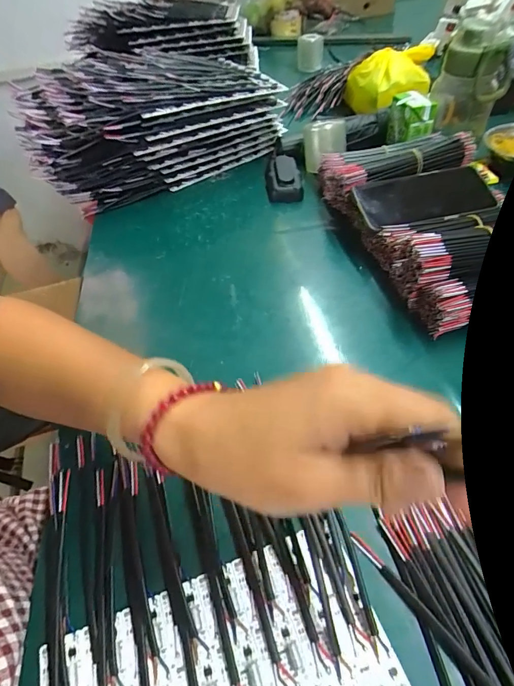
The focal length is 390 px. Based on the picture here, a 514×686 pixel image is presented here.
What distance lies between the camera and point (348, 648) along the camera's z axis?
236 mm

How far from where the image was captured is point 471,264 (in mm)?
369

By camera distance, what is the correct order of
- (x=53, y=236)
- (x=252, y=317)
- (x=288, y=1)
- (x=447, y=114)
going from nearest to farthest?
(x=252, y=317) < (x=447, y=114) < (x=288, y=1) < (x=53, y=236)

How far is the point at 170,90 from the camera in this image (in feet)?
1.793

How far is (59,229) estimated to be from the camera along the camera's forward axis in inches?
65.23

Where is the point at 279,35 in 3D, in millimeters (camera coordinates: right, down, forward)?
(61, -828, 1043)

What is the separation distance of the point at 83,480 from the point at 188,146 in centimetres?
49.6

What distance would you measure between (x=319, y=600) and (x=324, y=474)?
0.156m

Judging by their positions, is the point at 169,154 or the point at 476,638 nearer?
the point at 476,638

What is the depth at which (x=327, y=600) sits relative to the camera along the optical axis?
0.254 meters

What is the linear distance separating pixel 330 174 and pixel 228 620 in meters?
0.484

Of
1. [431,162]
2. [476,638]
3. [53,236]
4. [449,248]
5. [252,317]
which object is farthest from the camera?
[53,236]

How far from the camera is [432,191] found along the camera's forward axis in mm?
459

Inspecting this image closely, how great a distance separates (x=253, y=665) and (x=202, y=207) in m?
0.535

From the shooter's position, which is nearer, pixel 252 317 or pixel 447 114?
pixel 252 317

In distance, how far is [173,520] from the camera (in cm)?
29.2

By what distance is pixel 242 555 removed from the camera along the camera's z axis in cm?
27.4

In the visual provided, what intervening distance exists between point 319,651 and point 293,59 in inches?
48.42

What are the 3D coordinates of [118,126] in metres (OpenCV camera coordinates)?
(-0.185, -0.289, 0.516)

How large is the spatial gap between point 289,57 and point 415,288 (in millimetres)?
954

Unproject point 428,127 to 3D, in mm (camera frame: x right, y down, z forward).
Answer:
(249, -312, 561)

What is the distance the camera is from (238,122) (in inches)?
23.67
